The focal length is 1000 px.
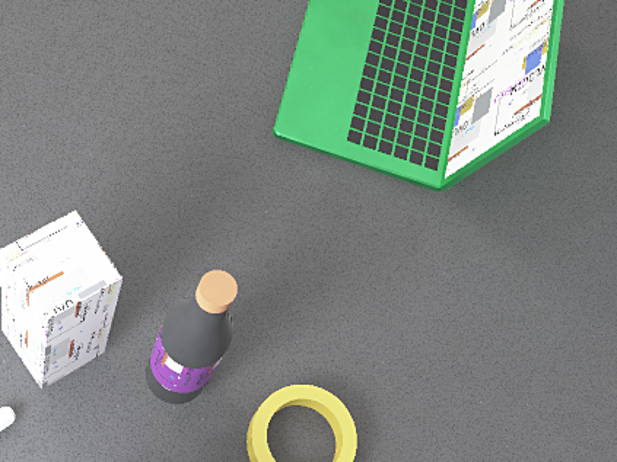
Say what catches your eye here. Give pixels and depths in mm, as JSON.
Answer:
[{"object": "laptop", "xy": [426, 61], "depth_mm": 1217}, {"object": "bottle", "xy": [193, 340], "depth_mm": 836}]

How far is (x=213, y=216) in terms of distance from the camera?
3.509 ft

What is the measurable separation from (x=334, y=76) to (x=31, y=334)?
1.609 ft

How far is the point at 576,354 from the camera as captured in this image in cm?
111.3

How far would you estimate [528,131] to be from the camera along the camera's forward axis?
1017 mm

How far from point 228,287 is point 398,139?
1.420 ft

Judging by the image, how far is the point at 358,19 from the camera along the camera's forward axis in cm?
121.7

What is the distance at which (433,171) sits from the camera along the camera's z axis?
1.15m

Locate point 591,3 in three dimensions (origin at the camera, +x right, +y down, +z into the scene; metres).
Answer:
(0.384, -0.309, 1.350)

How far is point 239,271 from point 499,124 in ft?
1.05

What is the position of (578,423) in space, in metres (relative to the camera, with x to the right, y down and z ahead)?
(0.292, 0.208, 1.077)

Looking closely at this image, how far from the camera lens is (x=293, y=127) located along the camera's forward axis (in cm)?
112.8

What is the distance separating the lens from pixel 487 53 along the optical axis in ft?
3.85

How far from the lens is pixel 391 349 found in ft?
3.47
